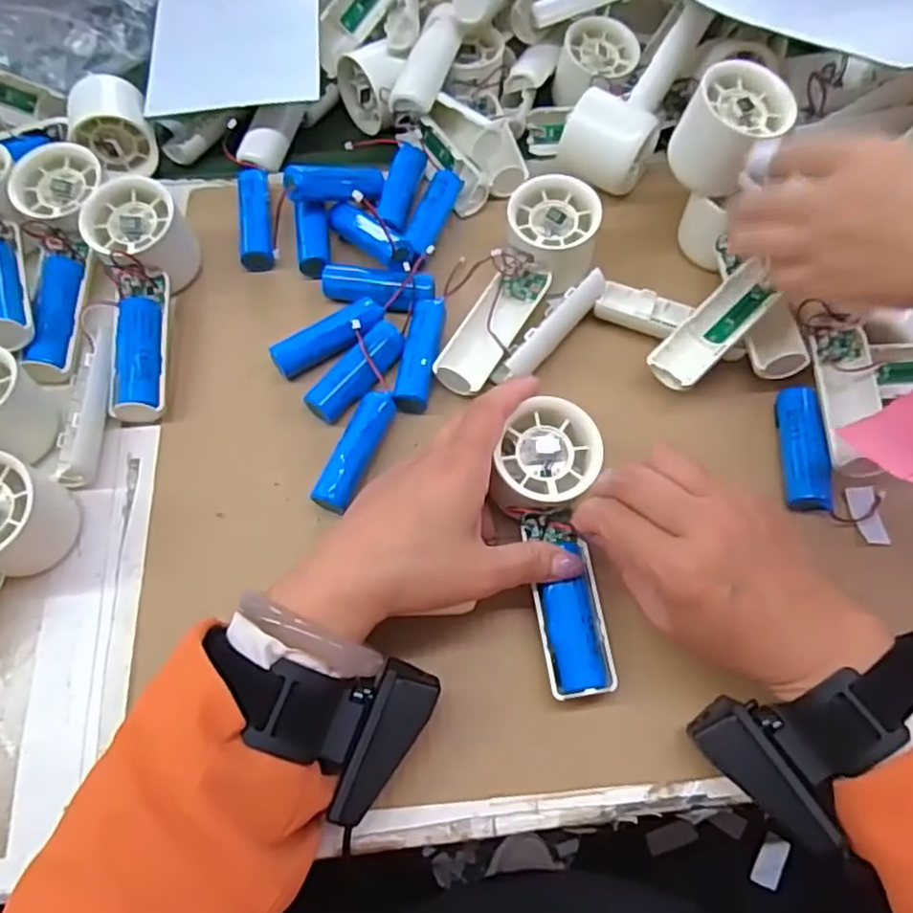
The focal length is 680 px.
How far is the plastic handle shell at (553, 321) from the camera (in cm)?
42.2
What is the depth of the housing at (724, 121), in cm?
41.2
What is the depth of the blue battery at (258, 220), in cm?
47.2
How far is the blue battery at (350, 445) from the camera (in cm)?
39.2
